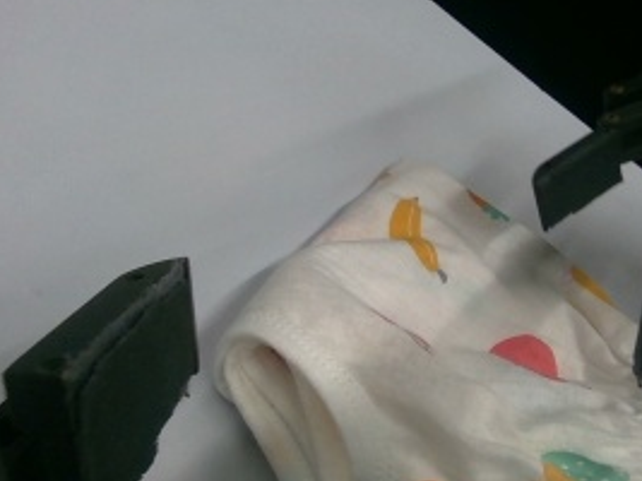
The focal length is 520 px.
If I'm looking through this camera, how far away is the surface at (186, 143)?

I'd estimate 208 mm.

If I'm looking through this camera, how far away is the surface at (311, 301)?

I'd estimate 145 mm.

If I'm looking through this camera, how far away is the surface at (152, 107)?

I'd estimate 213 mm.

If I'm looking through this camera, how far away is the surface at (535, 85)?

I'd estimate 407 mm.

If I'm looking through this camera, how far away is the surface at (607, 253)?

I'd estimate 282 mm.

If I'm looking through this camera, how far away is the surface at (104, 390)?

I'd estimate 68 mm.

